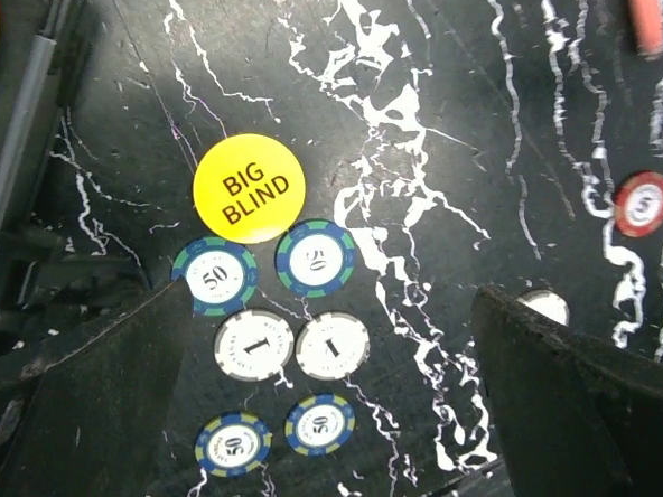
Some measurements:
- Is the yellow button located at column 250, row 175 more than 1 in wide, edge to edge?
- yes
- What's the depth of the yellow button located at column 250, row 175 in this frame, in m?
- The camera is 0.22 m from the yellow button located at column 250, row 175.
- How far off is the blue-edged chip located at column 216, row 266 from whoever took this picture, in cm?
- Depth: 23 cm.
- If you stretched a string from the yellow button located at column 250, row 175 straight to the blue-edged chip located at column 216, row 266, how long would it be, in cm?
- Somewhere around 5 cm.
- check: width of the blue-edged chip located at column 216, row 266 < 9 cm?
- yes
